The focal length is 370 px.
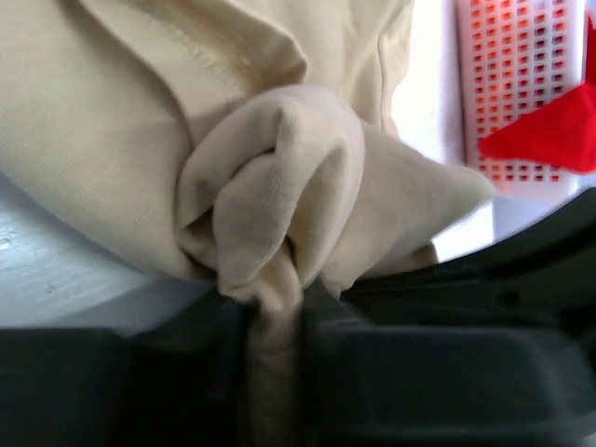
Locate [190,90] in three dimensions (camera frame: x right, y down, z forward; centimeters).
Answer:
(-3.2, -4.3, 11.5)

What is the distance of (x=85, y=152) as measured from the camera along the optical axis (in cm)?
9.7

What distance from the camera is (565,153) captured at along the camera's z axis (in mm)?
315

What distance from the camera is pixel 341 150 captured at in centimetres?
11.0

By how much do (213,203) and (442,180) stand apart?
0.10 meters

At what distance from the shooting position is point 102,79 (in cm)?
10.2

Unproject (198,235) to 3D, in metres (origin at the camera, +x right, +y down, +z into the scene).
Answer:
(-0.030, 0.003, 0.118)

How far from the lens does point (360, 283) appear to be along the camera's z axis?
7.17 inches

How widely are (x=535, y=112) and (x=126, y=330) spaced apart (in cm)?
37.0

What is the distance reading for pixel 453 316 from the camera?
154 mm

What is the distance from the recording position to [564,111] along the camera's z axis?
31.2 centimetres

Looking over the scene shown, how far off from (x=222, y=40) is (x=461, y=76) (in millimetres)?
359

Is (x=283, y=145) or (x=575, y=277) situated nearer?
(x=283, y=145)

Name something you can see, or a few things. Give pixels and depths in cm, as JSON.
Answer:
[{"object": "cloth", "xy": [279, 186], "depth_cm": 9.7}]

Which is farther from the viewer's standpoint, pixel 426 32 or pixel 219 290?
pixel 426 32

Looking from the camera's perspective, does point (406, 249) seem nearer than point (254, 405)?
No

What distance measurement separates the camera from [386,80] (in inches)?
7.53

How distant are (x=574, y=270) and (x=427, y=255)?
0.204 ft
